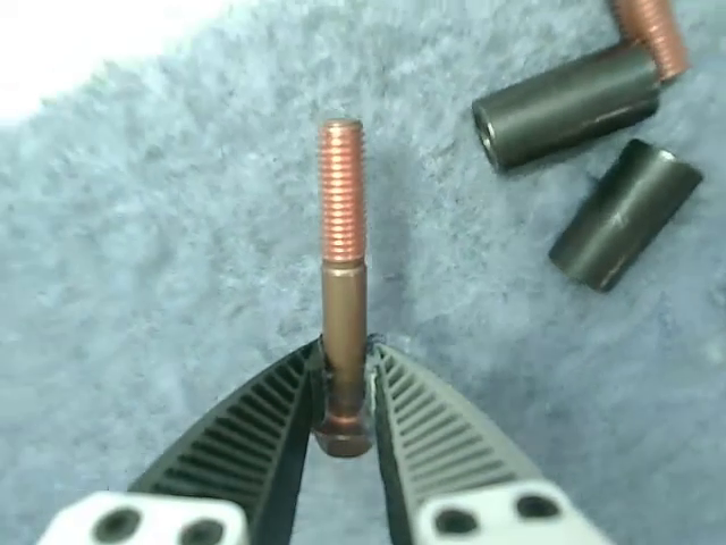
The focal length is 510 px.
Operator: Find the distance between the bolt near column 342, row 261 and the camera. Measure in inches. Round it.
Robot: 4
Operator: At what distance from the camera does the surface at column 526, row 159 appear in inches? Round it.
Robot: 4
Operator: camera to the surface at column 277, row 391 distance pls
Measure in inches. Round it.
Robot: 4
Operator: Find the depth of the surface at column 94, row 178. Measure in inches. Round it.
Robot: 5
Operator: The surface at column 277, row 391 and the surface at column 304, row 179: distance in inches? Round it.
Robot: 2
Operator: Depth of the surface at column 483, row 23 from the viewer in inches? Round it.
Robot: 4
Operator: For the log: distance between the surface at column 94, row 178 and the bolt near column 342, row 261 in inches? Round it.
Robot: 3
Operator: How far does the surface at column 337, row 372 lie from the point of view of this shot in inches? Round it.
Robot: 4
